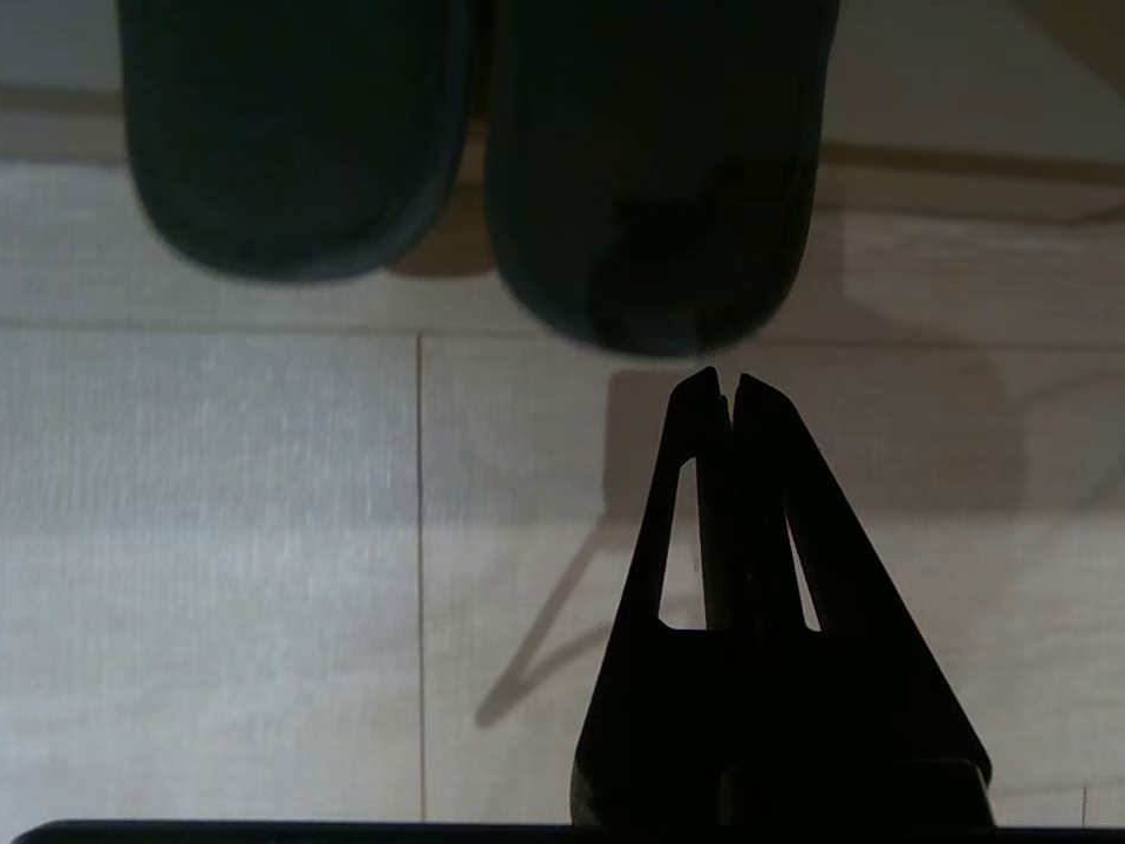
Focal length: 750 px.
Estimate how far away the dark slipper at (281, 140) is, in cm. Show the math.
Real span ≈ 7.0 cm
Opposite edges: (128, 140), (463, 140)
Span in the image = 463 − 128 = 335 px
Depth = focal length × real span ÷ span in the image = 750 × 7.0 ÷ 335 = 15.7 cm
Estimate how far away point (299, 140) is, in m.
0.161
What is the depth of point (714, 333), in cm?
17.3
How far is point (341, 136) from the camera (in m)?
0.163
